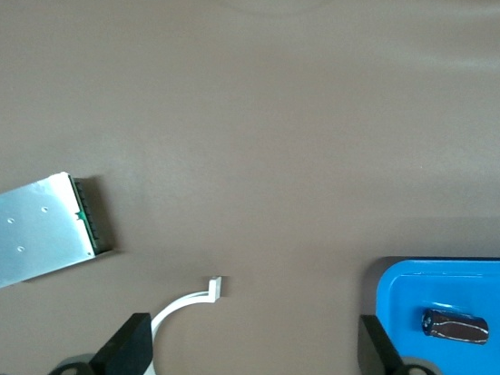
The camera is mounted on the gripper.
the dark brown electrolytic capacitor grasp width:
2.9 centimetres
the dark brown electrolytic capacitor @ (444, 324) to the shiny metal plate @ (36, 229) dist:
45.9 centimetres
